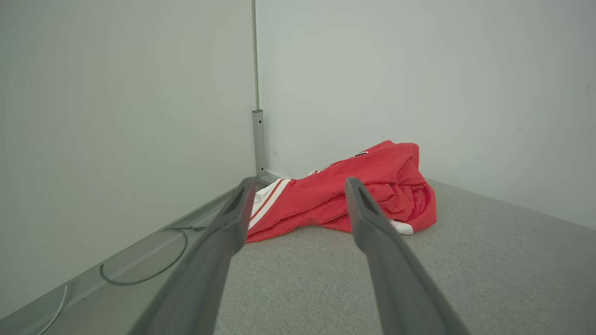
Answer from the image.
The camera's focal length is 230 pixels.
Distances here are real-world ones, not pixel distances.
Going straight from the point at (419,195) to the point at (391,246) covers 36 cm.
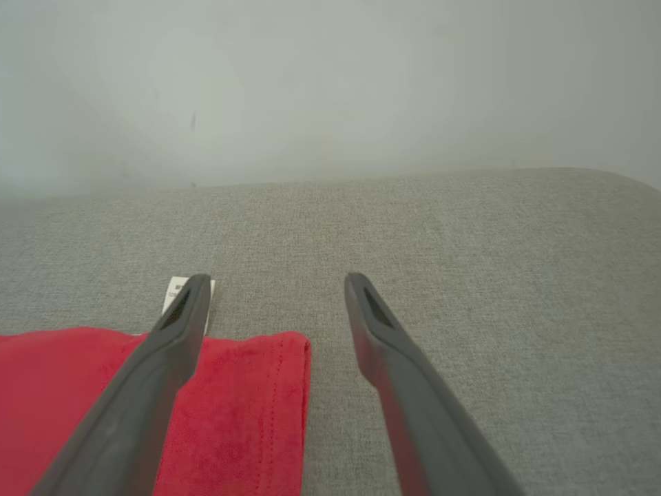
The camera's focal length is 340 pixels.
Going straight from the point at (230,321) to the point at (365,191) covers 16 cm.
